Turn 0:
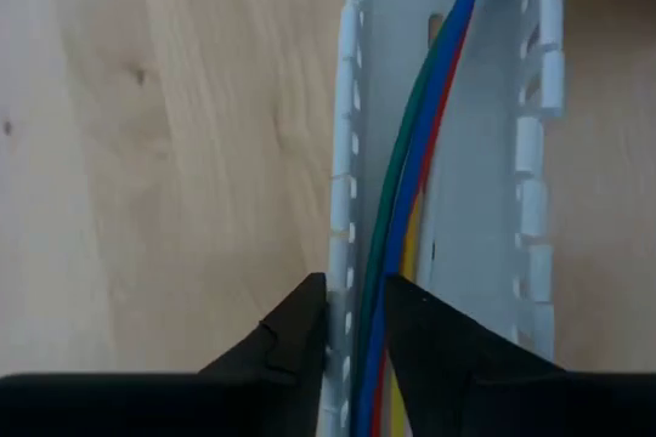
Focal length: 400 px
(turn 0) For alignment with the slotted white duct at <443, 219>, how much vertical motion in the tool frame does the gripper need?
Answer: up 15 mm
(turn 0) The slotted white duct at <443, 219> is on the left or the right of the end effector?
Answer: right
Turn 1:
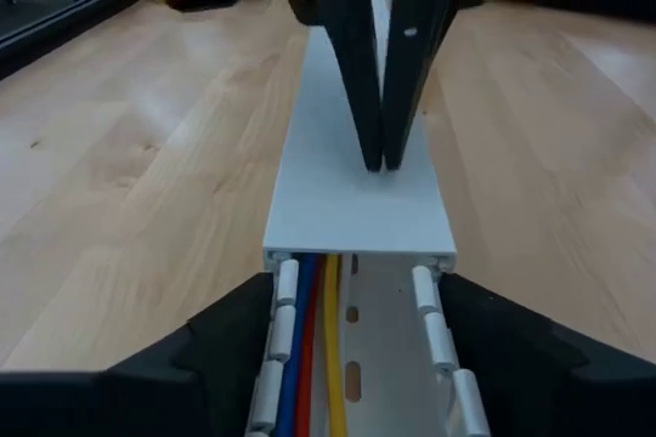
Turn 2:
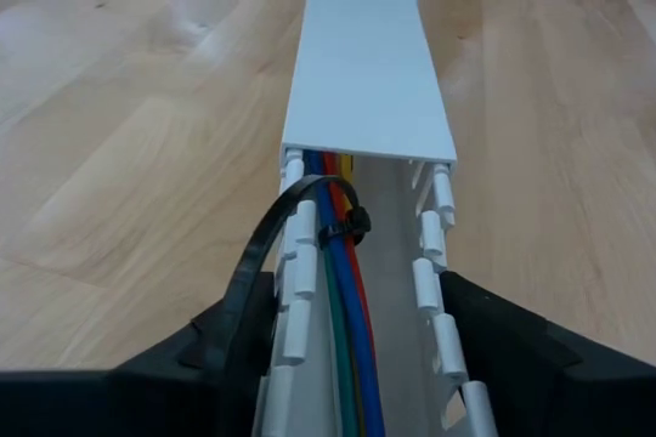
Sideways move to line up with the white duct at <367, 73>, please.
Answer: right 5 mm
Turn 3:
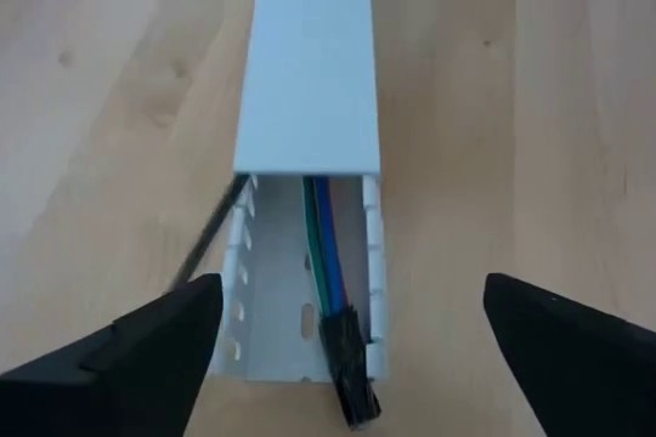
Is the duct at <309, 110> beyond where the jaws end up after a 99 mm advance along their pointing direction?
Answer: no
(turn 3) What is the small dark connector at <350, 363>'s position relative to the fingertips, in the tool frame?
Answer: left 0 mm / down 42 mm / forward 21 mm
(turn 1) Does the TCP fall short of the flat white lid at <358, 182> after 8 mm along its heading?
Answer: yes
